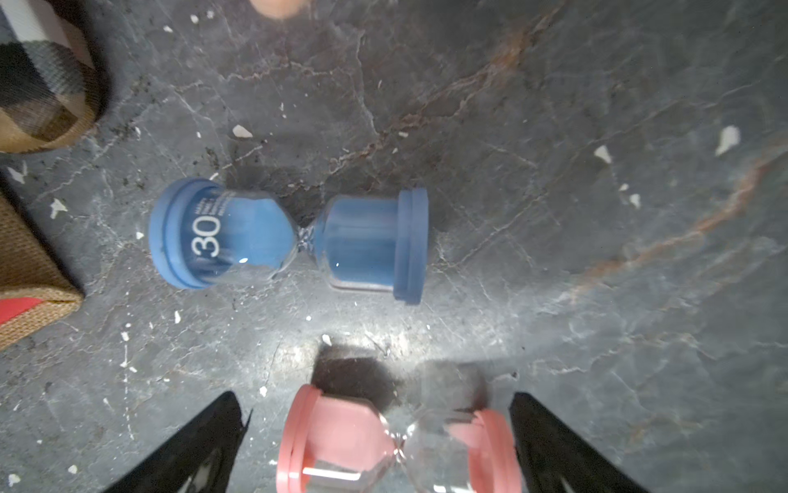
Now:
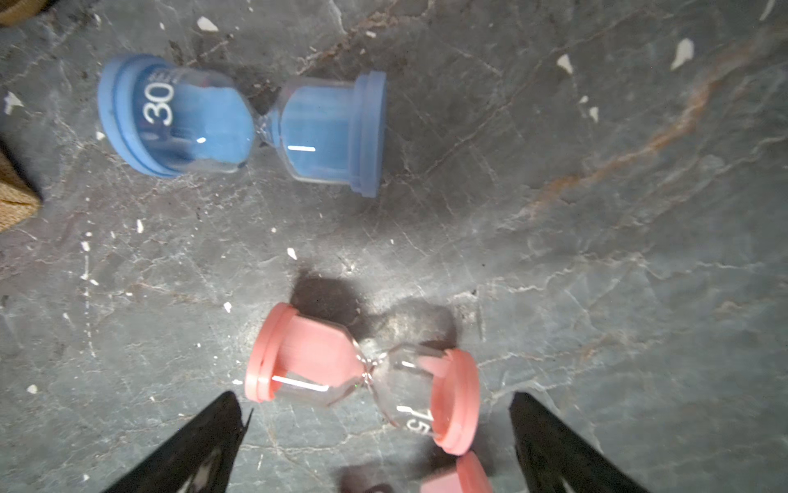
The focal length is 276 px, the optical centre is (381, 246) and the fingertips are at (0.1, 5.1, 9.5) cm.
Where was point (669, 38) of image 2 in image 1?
[712, 126]
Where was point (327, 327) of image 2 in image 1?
[354, 405]
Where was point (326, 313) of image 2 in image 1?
[361, 396]
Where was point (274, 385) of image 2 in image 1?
[305, 479]
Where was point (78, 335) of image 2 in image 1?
[117, 419]
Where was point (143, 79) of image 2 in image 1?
[191, 208]
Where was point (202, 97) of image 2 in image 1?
[247, 220]
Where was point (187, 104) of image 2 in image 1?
[232, 228]
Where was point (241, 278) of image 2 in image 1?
[277, 364]
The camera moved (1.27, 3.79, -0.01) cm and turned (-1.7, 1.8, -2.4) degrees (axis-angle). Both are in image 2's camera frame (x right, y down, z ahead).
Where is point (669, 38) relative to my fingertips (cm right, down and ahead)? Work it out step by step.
Same point in image 1: (712, 126)
Lens distortion: small
Corrected for the turn = (712, 126) rotated by (1.7, -1.8, 2.4) degrees = (700, 134)
Shift in y = 134 - 38 = 96 px
Pixels from centre = 134 - 246 = -112 px
Depth = (focal length * move down - pixels from centre * move ahead) / shift = (276 * 3.79 - (-112) * (-0.01)) / 96 = (1046.04 - 1.12) / 96 = 1044.92 / 96 = 10.9 cm
Right of the camera: about 11.4 cm
Down from the camera: about -7.7 cm
Offset = (right, down, depth) - fingertips = (11.4, -7.7, 10.9) - (0.1, 5.1, 9.5) = (11.3, -12.8, 1.4) cm
Would the fingertips close on that exact spot? no
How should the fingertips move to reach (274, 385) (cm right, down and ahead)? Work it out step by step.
Same point in image 1: (305, 479)
Lens distortion: small
Corrected for the turn = (305, 479) rotated by (1.7, -1.8, 2.4) degrees = (288, 464)
Shift in y = 464 - 385 = 79 px
Pixels from centre = 464 - 246 = 218 px
Depth = (focal length * move down - pixels from centre * move ahead) / shift = (276 * 3.79 - 218 * (-0.01)) / 79 = (1046.04 - (-2.18)) / 79 = 1048.22 / 79 = 13.3 cm
Right of the camera: about -5.1 cm
Down from the camera: about 6.2 cm
Offset = (right, down, depth) - fingertips = (-5.1, 6.2, 13.3) - (0.1, 5.1, 9.5) = (-5.2, 1.1, 3.8) cm
Would the fingertips close on that exact spot? no
